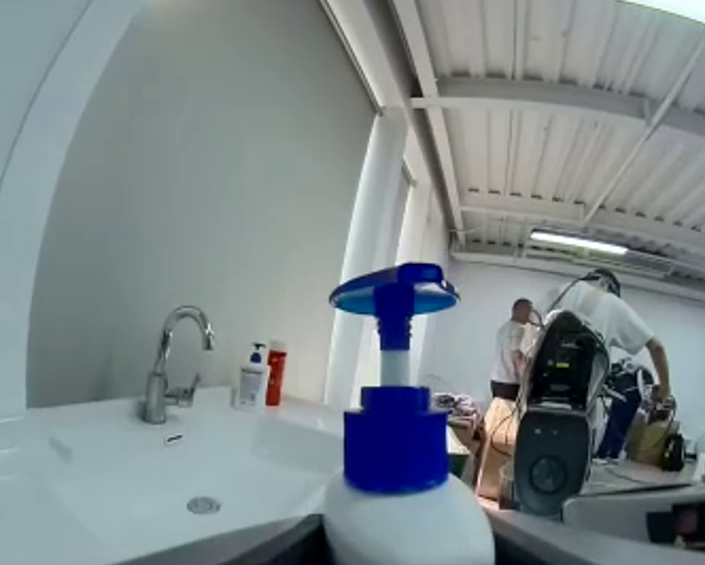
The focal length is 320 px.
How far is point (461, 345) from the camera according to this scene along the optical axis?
13.392 feet

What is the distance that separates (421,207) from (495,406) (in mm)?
1982

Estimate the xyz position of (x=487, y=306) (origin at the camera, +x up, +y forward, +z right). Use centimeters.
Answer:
(-28.6, 408.1, 181.0)

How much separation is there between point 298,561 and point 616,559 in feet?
0.293

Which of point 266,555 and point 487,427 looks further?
point 487,427

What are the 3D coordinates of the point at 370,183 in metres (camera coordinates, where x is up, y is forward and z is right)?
(0.632, 2.067, 0.107)

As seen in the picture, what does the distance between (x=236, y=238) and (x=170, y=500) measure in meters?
0.884

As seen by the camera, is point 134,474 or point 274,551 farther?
point 134,474

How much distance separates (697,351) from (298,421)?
5108 millimetres

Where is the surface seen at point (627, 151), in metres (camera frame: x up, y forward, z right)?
(1.218, 2.096, 2.192)

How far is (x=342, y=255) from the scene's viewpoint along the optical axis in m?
1.968

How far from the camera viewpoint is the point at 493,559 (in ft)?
0.209

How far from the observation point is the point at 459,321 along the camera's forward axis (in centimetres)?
416.5

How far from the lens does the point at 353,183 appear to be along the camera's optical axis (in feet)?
6.509

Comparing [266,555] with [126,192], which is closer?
[266,555]

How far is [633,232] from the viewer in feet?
9.521

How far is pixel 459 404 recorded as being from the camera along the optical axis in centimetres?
247.9

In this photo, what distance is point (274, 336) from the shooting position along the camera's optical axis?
4.543 feet

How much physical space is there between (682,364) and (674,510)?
198.06 inches

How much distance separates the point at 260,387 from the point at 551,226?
12.707 feet

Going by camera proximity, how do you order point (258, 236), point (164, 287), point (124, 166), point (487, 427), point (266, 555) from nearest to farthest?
point (266, 555) < point (124, 166) < point (164, 287) < point (258, 236) < point (487, 427)

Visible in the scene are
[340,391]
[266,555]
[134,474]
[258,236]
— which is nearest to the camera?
[266,555]

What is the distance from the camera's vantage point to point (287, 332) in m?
1.474
